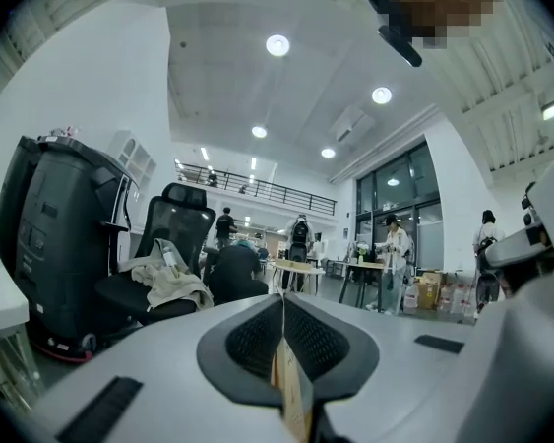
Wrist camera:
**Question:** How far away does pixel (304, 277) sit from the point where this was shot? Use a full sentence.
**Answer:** The z-distance from the camera to pixel (304, 277) is 282 cm.

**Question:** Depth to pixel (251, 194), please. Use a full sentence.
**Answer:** Relative to the camera, pixel (251, 194) sits at a depth of 638 cm.

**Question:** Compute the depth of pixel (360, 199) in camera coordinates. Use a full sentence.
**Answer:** Looking through the camera, pixel (360, 199) is about 569 cm away.

